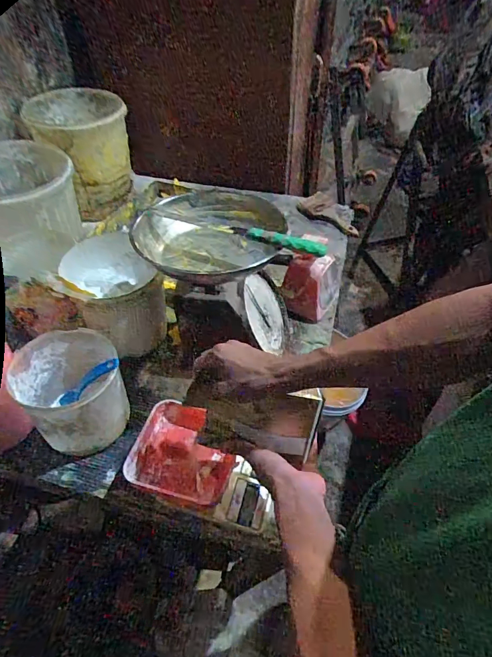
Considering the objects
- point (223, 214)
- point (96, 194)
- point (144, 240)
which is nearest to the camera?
point (144, 240)

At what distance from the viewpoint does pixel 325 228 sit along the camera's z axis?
3.697ft

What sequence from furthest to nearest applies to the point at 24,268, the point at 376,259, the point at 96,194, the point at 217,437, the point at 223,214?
the point at 376,259, the point at 96,194, the point at 24,268, the point at 223,214, the point at 217,437

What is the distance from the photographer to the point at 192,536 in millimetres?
709

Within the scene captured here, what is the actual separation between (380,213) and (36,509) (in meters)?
1.924

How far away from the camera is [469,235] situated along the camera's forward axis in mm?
1642

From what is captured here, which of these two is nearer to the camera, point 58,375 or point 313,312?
point 58,375

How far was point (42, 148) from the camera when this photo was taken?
964mm

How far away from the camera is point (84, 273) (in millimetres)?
795

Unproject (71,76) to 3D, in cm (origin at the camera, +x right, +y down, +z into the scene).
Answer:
(-46.2, -66.8, 104.4)

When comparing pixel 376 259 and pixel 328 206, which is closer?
pixel 328 206

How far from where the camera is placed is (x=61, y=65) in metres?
1.019

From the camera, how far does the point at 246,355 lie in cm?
46.7

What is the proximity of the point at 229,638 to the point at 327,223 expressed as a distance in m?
1.027

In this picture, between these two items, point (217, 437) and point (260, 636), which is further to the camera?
point (260, 636)

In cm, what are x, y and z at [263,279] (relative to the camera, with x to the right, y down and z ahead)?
(3.6, -10.0, 80.9)

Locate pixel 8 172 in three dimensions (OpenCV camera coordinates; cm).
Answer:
(-58.1, -38.2, 96.2)

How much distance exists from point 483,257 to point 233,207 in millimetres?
1452

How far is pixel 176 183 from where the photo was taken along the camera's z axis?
47.56 inches

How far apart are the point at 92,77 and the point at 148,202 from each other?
340 millimetres

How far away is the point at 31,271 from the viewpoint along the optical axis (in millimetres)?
900

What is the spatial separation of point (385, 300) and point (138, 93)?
4.357 ft

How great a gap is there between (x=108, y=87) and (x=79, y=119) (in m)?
0.130
